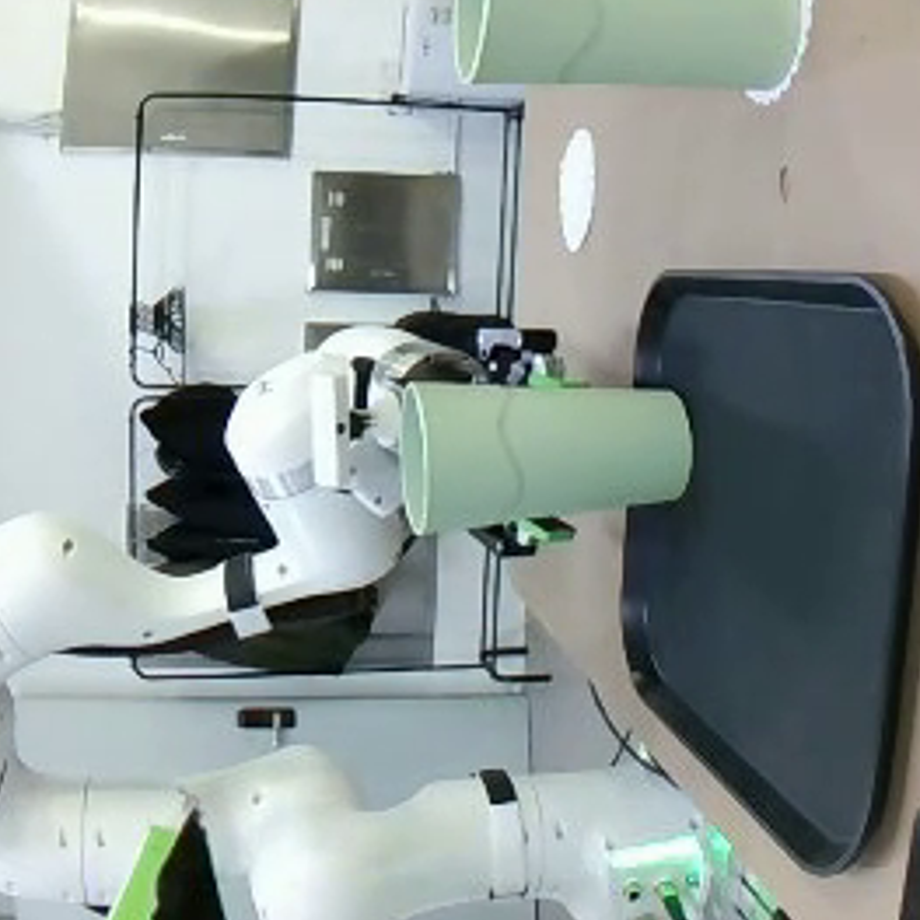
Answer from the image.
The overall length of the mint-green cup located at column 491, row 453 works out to 16.5 cm.
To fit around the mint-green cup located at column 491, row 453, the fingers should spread 7.1 cm.
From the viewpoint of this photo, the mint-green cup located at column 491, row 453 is 68.8 cm away.
